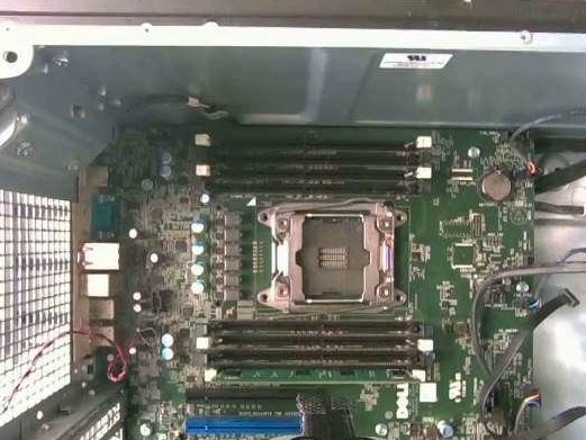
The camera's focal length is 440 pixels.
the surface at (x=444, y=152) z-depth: 31.6 centimetres.
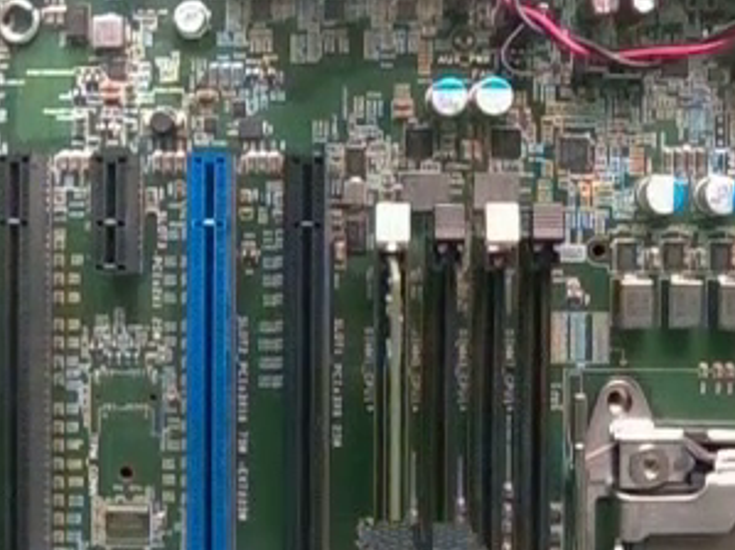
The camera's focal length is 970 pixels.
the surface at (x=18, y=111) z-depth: 21.3 centimetres.
